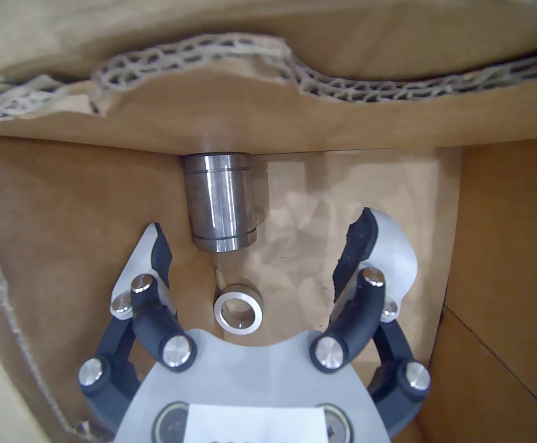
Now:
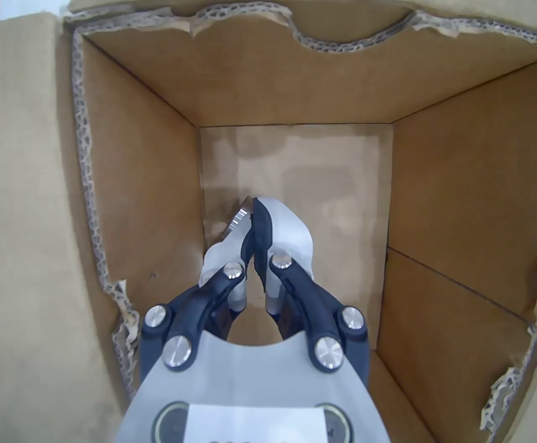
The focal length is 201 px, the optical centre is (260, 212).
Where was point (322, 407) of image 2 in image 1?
on the gripper
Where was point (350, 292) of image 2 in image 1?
hidden
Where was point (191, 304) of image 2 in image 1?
on the gripper
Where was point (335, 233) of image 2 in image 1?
hidden
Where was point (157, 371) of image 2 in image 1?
on the gripper
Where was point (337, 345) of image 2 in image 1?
on the gripper
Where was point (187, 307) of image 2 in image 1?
on the gripper
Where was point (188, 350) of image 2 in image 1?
on the gripper
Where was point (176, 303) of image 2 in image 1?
on the gripper
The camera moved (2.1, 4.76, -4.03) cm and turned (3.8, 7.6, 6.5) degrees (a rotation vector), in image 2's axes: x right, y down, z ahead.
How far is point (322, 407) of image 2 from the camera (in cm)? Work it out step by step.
Match in image 1: it moves with the camera, so can't triangulate
Estimated depth ≈ 4.6 cm
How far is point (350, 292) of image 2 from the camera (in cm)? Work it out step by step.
Match in image 1: hidden, so can't triangulate
Estimated depth ≈ 23.4 cm
